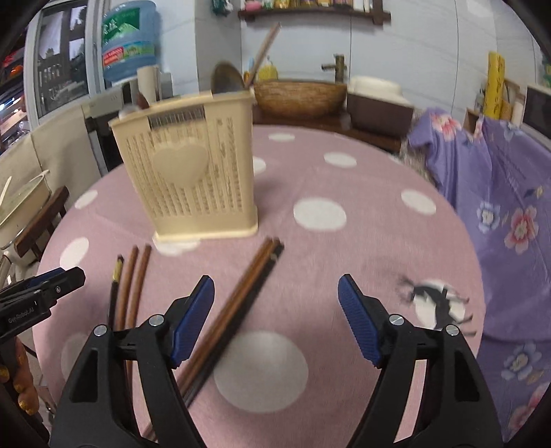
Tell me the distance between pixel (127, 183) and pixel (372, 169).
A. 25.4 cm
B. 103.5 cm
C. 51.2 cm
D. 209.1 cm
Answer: C. 51.2 cm
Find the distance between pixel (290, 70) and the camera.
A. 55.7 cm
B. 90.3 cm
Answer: B. 90.3 cm
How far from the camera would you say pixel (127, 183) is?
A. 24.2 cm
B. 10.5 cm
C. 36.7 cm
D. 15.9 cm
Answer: C. 36.7 cm
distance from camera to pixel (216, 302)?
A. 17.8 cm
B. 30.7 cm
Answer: A. 17.8 cm
